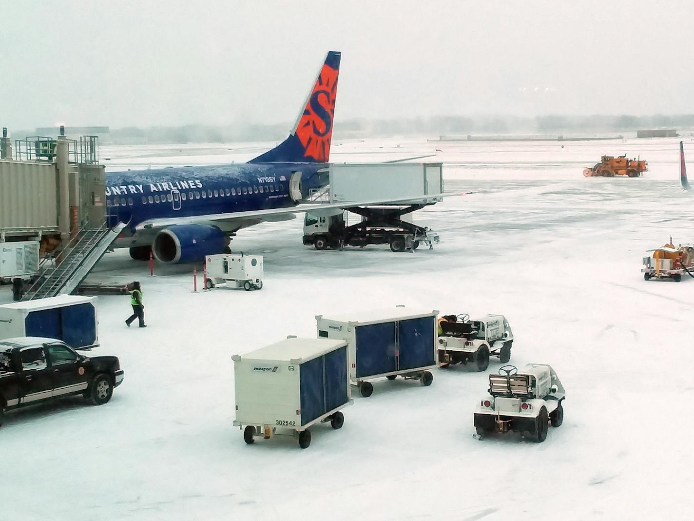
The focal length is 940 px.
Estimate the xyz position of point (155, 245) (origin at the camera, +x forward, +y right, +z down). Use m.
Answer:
(37.69, -7.67, -0.62)

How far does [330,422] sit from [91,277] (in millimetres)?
21835

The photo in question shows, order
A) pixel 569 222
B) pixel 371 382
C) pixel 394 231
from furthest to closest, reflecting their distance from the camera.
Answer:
1. pixel 569 222
2. pixel 394 231
3. pixel 371 382

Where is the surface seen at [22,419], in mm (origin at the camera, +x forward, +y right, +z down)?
(18906, -6527, 3193)

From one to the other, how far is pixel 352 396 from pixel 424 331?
88.6 inches

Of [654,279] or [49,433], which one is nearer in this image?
[49,433]

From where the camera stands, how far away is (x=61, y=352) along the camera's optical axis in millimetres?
19406

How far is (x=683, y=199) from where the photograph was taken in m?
70.2

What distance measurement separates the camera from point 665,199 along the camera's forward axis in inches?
2803

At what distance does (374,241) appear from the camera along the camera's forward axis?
4612 cm

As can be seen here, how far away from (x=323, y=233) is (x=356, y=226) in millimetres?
1710

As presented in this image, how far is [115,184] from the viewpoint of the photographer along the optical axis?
3825 centimetres

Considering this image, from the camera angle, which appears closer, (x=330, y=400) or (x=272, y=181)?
(x=330, y=400)

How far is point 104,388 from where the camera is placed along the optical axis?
20.0 meters

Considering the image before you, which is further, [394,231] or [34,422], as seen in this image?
[394,231]

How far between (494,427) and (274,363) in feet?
13.7

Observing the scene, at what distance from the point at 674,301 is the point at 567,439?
1498 centimetres

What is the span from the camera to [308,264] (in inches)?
1606

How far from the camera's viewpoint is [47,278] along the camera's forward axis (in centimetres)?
3175

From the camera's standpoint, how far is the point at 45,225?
3284 centimetres

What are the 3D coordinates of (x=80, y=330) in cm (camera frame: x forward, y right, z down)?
(2402, -681, 178)

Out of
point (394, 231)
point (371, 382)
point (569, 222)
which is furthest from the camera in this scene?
point (569, 222)

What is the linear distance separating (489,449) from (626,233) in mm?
35405
